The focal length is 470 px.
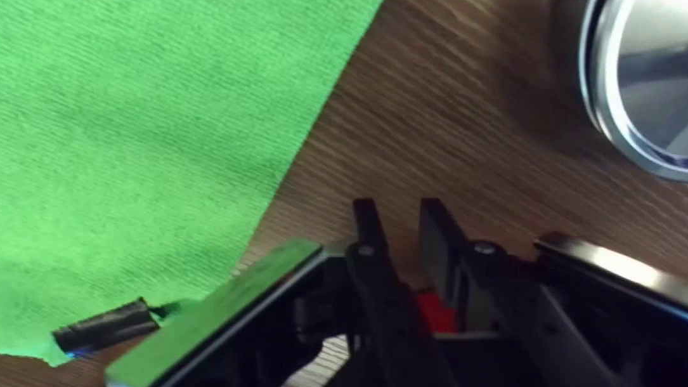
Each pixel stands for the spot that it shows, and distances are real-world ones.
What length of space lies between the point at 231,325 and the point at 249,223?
0.108 m

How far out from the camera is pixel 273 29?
16.6 centimetres

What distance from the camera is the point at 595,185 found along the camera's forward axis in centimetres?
20.6

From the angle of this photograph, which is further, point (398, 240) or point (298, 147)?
point (398, 240)

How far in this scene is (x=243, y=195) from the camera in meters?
0.194

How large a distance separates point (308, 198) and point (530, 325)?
122 mm

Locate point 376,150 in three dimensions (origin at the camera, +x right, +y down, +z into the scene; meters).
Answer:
(0.013, -0.018, 0.191)

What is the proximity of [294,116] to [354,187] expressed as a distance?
0.133 feet

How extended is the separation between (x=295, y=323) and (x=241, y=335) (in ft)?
0.091

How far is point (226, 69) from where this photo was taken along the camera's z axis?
0.171 metres

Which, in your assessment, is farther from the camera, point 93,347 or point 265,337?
point 93,347

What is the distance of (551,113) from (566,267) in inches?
3.52

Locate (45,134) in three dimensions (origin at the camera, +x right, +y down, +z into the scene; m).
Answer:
(-0.116, -0.023, 0.176)

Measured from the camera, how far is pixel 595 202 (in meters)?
0.209

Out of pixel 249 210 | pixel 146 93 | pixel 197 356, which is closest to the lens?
pixel 197 356

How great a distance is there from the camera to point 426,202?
0.553 ft

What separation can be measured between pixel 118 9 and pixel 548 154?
0.175 metres

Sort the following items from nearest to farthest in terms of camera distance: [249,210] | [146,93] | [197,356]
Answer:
1. [197,356]
2. [146,93]
3. [249,210]

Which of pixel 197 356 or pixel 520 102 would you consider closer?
pixel 197 356

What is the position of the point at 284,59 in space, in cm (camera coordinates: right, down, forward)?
(-2.2, -5.0, 17.1)

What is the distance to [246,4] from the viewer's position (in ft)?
0.532

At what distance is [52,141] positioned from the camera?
0.583 feet

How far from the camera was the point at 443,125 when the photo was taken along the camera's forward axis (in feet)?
0.617
